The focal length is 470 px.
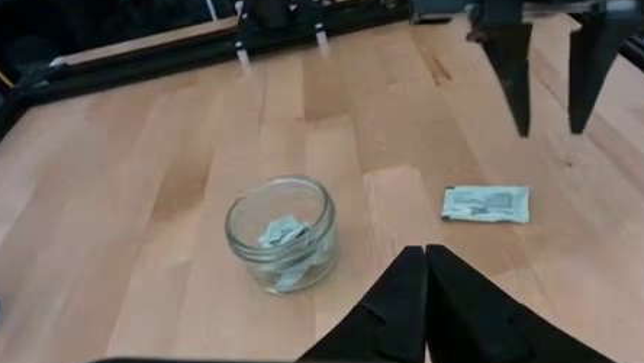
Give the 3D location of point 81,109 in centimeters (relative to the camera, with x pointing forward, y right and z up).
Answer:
(64.1, -31.0, 9.3)

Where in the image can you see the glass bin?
[282,234]

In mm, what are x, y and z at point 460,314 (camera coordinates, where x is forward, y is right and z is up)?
(71, 21, -21)

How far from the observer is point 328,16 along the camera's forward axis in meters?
0.641

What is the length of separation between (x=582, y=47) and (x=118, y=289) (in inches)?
14.40

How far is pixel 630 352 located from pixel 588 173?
5.79 inches

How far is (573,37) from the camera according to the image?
0.974 feet

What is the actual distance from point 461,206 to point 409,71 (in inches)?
8.97

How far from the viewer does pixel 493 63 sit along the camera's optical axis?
29.7 cm

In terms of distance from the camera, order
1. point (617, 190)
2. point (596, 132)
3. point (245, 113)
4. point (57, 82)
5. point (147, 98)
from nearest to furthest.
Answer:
1. point (617, 190)
2. point (596, 132)
3. point (245, 113)
4. point (147, 98)
5. point (57, 82)

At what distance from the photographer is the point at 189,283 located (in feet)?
1.147

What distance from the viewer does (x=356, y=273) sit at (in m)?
0.318

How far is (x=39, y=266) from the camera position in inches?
16.04

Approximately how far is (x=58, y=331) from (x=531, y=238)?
1.096 feet

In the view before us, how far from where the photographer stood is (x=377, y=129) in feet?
1.459

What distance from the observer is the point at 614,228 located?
0.291 metres

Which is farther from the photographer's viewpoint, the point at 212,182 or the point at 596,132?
the point at 212,182

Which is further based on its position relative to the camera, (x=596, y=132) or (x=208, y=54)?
(x=208, y=54)
